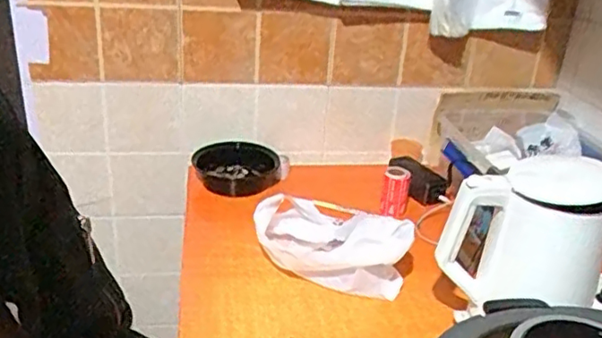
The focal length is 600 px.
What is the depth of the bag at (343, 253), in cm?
92.2
